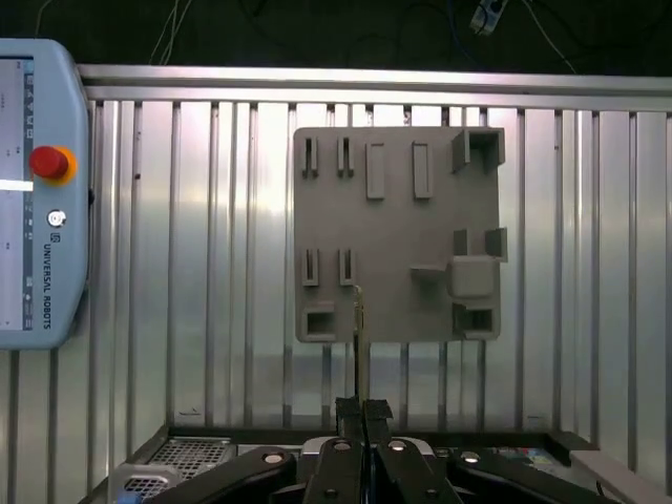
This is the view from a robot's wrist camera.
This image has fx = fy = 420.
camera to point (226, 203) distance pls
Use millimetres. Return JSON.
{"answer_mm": 426}
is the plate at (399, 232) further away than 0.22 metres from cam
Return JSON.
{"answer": true}
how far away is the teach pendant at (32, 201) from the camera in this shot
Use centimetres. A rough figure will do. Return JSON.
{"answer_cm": 39}
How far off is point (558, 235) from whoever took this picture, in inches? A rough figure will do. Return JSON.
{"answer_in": 17}
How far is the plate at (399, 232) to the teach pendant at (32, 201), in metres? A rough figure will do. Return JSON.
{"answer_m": 0.36}
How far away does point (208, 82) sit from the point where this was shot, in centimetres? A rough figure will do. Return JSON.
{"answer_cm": 43}
